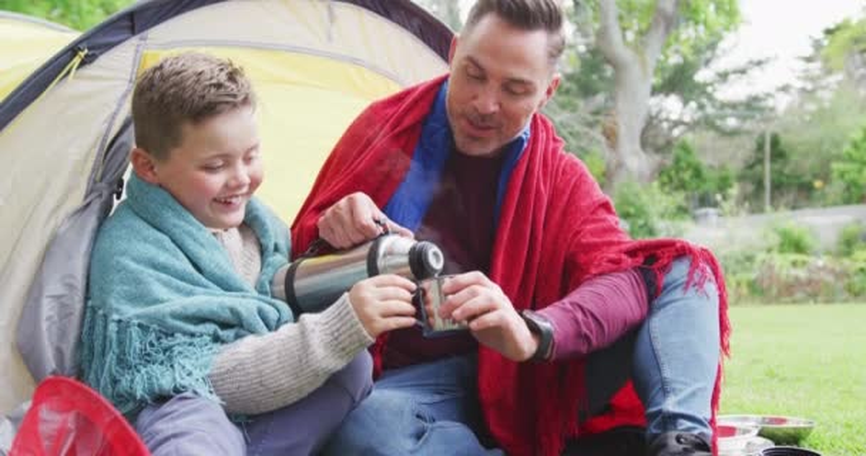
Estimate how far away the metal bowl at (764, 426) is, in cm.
244.9
